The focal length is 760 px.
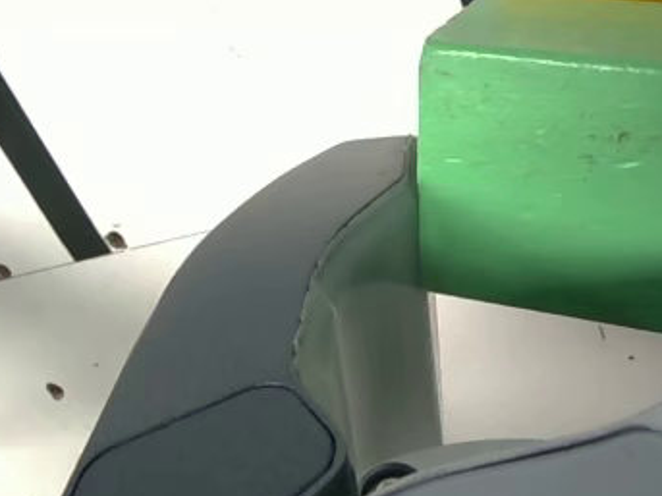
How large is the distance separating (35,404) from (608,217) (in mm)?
351

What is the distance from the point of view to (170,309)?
0.292 ft

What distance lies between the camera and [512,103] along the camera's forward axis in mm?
94

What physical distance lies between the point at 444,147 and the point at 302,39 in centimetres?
15.5

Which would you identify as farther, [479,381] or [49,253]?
[49,253]

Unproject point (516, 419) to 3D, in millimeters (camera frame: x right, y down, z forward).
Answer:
(75, 69, 301)

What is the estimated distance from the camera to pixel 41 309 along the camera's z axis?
35.0 cm

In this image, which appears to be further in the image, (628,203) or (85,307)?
(85,307)

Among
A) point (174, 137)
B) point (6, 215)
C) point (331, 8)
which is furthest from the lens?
point (6, 215)

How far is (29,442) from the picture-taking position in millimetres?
406

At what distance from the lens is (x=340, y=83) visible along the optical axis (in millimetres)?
247

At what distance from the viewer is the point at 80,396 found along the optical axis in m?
0.37

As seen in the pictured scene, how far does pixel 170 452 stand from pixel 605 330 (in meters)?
0.23

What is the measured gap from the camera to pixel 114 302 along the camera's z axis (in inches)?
13.09

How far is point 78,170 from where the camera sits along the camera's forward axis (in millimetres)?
301

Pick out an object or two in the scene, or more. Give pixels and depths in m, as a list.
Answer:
- solid green cube [576, 165]: 0.094 m

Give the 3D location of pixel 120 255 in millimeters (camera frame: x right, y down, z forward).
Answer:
(-84, 3, 317)
